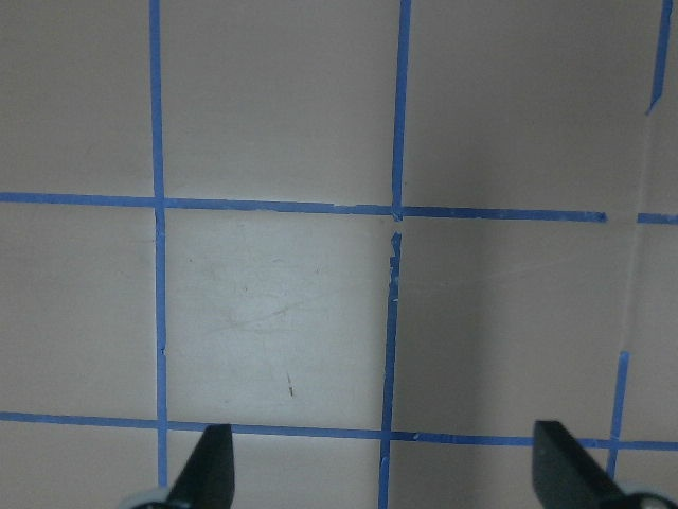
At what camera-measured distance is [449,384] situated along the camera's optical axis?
51.2 cm

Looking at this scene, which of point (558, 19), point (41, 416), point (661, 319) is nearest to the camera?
point (558, 19)

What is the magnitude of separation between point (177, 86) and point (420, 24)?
239 mm

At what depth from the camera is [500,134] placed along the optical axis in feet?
1.555

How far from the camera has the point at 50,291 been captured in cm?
50.9

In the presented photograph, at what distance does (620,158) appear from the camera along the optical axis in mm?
474

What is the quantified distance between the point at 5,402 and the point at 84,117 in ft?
1.043

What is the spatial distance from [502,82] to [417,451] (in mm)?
384

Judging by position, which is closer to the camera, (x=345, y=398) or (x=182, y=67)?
(x=182, y=67)

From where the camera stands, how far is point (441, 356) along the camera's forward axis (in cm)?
50.8

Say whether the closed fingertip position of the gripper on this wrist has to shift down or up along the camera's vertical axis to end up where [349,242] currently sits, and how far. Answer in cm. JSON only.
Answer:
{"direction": "up", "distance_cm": 7.2}

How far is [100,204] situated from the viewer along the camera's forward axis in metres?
0.495

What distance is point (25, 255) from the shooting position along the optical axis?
0.504m

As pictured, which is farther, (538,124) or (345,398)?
(345,398)

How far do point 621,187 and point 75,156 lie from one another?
0.538m

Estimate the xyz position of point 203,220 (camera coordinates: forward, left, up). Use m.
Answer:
(0.494, 0.139, 0.037)

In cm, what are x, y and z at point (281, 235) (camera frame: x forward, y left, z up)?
(49.4, 6.1, 2.1)

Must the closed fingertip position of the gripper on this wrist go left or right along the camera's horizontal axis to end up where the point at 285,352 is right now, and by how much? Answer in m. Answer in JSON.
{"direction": "left", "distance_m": 0.071}

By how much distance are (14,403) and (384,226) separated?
0.440 m

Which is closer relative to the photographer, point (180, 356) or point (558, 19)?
point (558, 19)

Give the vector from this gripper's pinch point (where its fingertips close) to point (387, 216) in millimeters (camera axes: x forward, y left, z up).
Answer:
(328, -33, 97)

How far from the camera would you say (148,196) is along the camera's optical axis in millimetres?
492

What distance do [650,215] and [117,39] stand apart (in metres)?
0.546

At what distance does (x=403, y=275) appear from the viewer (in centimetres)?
49.7

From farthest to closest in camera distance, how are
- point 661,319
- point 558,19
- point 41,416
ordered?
point 41,416 > point 661,319 > point 558,19

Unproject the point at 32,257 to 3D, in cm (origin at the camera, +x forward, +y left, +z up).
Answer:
(50.4, 31.8, -0.1)

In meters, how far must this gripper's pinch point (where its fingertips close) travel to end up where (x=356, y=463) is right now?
0.402
